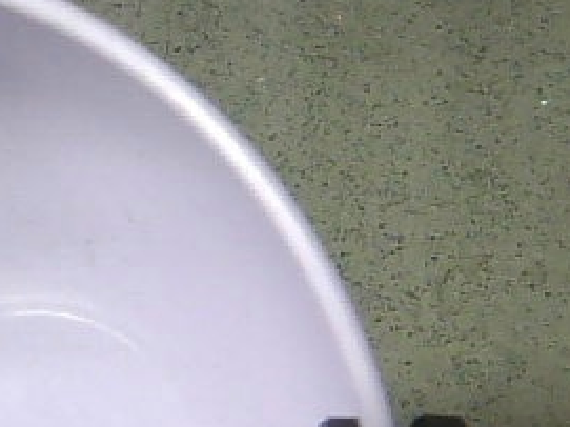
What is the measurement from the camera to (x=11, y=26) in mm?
139

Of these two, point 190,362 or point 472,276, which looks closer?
point 190,362

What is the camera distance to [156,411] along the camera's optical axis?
0.550 ft

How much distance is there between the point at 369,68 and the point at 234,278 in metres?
0.403

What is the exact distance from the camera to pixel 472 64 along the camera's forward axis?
21.25 inches

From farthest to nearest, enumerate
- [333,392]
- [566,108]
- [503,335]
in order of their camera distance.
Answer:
[566,108], [503,335], [333,392]

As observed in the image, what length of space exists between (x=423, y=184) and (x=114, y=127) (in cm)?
36.1

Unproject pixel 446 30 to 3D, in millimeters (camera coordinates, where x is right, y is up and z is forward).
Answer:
(86, 98, 554)

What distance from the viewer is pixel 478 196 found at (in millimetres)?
494

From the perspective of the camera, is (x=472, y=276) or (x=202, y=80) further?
(x=202, y=80)

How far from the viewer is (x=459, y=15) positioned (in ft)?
1.837

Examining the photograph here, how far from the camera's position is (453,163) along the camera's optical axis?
19.92 inches

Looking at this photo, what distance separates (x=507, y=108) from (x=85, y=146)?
396 millimetres

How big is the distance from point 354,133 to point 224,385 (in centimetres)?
36.8

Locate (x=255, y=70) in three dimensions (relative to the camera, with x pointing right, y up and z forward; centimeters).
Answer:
(-1.5, 7.4, 54.8)

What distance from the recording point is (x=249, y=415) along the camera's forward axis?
0.518 ft

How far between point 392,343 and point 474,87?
15.3 centimetres

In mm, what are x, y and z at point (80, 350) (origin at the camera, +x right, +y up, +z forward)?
(-32, -22, 172)

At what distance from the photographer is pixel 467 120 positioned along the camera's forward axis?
0.520 metres

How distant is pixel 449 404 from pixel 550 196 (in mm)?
119

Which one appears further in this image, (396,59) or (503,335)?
(396,59)

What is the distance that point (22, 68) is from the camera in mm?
147

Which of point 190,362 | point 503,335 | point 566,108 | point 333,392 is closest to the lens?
point 333,392
